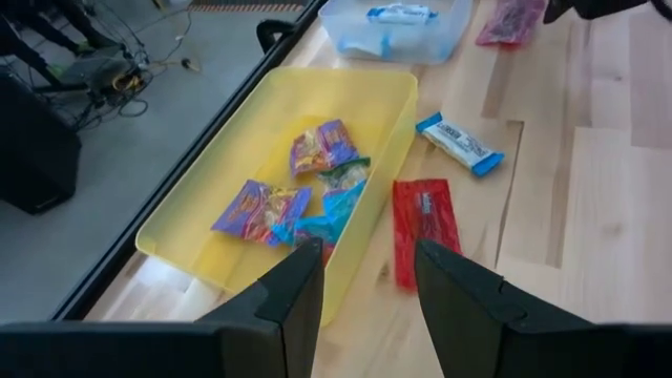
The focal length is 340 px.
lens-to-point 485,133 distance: 34.7 cm
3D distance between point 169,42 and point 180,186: 321.0 cm
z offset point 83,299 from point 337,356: 8.6 cm
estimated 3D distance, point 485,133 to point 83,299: 44.4 cm
